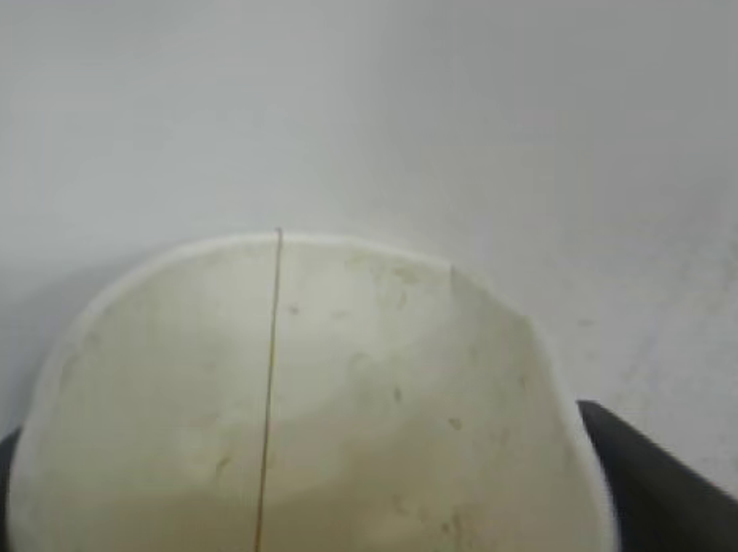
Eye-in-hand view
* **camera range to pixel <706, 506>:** 9 cm.
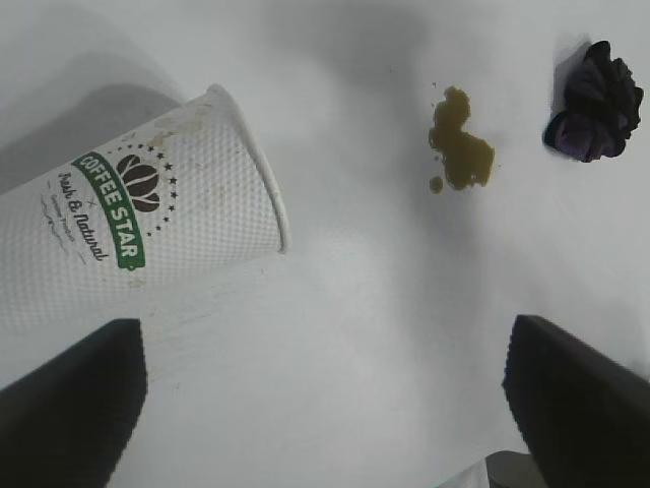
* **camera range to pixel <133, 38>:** 26 cm.
